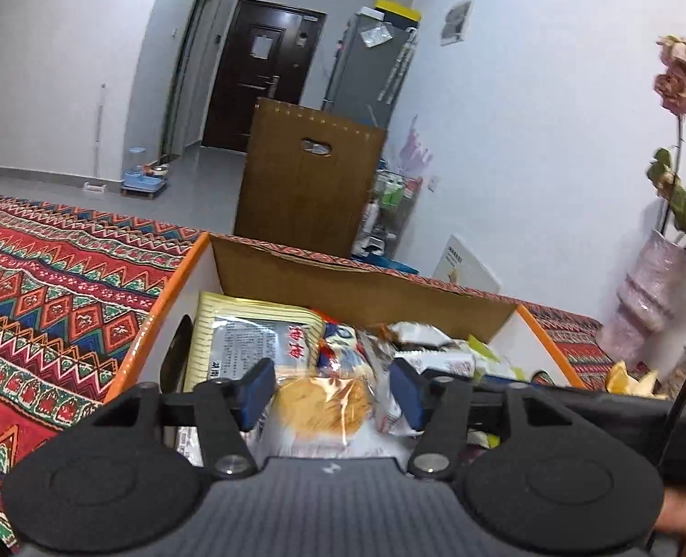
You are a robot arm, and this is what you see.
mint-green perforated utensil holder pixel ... no mint-green perforated utensil holder in this image
farther target (point <458, 57>, point <143, 154>) ... point <143, 154>
depth of the patterned tablecloth at <50, 297> ... 223 millimetres
orange-rimmed cardboard box in view ... yes
lens-to-point <224, 360> distance ... 205 millimetres
